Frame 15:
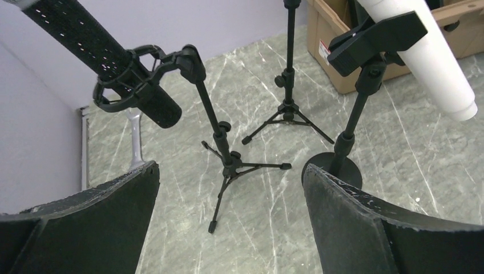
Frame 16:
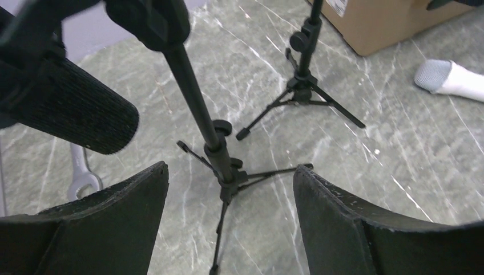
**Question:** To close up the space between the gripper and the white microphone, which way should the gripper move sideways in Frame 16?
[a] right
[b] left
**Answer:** a

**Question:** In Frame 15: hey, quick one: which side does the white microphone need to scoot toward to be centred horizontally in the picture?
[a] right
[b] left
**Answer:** b

